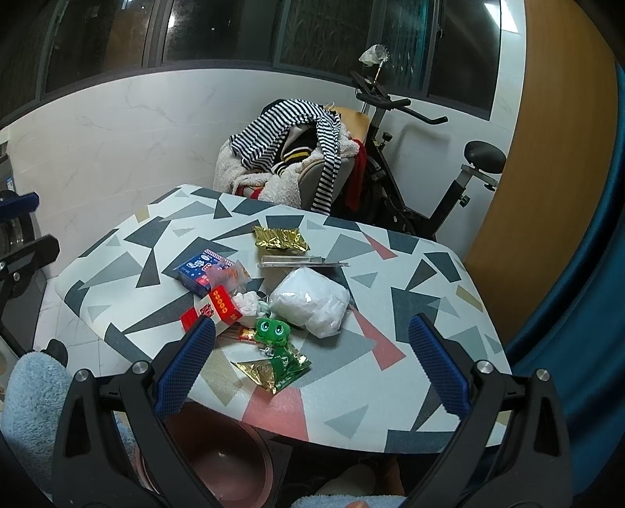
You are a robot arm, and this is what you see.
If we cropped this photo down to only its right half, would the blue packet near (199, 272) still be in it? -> No
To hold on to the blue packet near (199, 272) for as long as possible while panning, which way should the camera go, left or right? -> Left
